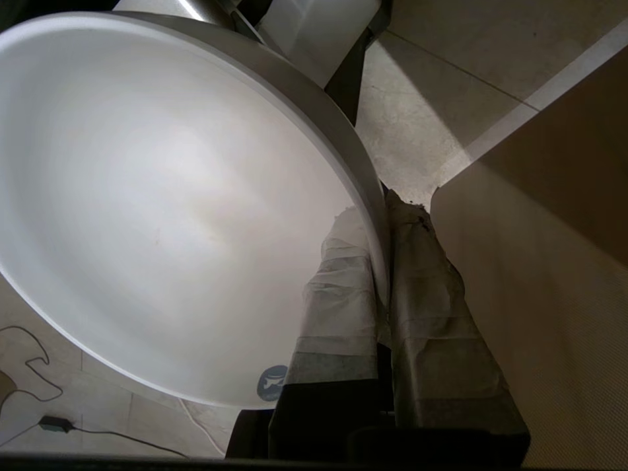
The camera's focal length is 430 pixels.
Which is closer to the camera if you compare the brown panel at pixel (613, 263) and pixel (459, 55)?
It looks like the brown panel at pixel (613, 263) is nearer.
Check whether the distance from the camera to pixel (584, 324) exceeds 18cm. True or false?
true
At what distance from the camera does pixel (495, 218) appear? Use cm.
Roughly 47.8cm from the viewpoint.
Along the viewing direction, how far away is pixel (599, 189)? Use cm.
I'd estimate 36.3cm.
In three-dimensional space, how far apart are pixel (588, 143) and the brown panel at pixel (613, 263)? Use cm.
About 18.4cm apart.
